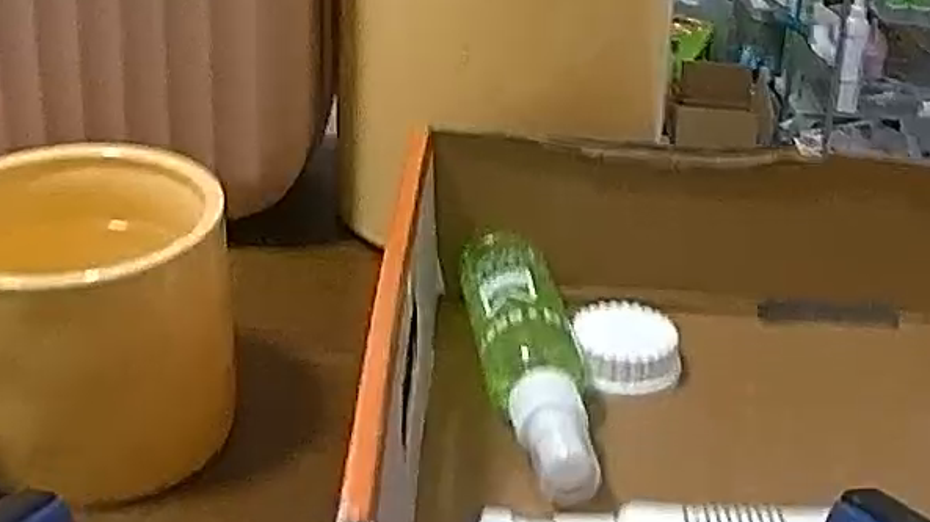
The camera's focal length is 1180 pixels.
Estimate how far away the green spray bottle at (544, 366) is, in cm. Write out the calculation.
Physical size ≈ 3.1 cm
Edge pixels: (483, 382), (580, 358)
Size in pixels = √((580 − 483)² + (382 − 358)²) = 100 px
Depth = focal length × physical size ÷ size in pixels = 1180 × 3.1 ÷ 100 = 36.6 cm
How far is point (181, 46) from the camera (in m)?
0.439
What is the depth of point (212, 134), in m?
0.454
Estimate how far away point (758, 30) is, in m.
2.500
